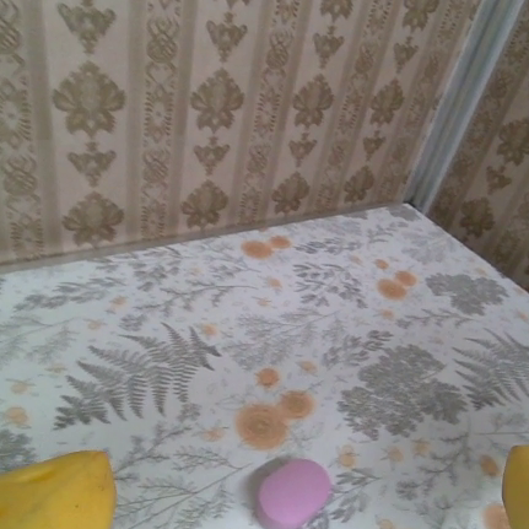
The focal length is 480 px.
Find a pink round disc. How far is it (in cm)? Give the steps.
Location: (291, 494)
Edge pixels: (258, 519), (325, 471)
Size in pixels = √((325 − 258)² + (519 − 471)²) = 82 px
Physical size ≈ 6.1 cm
Distance = focal length × physical size / size in pixels = 480 × 6.1 / 82 = 35.7 cm
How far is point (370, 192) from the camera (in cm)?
81.9
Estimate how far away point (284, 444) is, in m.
0.406
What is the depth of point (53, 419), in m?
0.373
